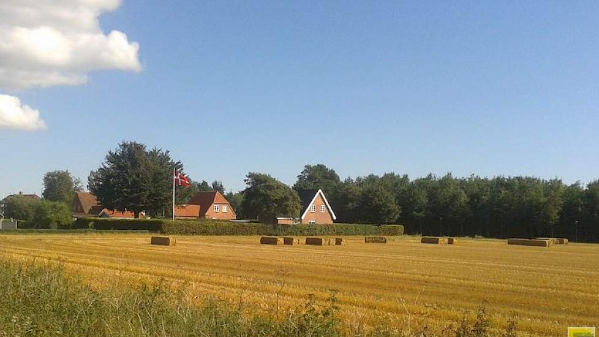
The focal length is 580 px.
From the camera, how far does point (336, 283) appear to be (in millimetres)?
19531

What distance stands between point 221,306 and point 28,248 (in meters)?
28.5

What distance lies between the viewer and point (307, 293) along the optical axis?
1648cm

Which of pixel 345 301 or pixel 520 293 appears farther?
pixel 520 293

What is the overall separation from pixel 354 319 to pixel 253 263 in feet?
54.0

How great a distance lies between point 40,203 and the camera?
7700cm

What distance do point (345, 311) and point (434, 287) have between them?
697cm

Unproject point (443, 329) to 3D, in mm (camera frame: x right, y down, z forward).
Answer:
(2675, 2995, 10758)

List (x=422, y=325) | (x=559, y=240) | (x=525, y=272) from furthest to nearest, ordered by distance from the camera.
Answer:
(x=559, y=240), (x=525, y=272), (x=422, y=325)

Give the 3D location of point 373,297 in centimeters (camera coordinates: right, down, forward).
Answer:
(206, 359, 1609)

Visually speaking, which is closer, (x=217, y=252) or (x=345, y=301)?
(x=345, y=301)

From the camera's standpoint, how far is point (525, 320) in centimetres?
1305

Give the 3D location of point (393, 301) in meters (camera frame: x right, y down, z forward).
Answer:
(2.51, 3.54, 15.41)

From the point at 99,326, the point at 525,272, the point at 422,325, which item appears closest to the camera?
the point at 99,326

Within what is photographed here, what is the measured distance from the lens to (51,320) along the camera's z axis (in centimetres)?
832

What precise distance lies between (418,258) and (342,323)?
25.8 meters

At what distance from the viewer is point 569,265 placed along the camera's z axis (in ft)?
109

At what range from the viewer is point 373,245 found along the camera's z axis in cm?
5725

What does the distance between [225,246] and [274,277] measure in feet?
83.3

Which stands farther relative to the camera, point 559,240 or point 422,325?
point 559,240

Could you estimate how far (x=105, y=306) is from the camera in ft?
29.7

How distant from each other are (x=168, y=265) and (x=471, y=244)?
49.2 m

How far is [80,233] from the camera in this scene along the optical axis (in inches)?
2399
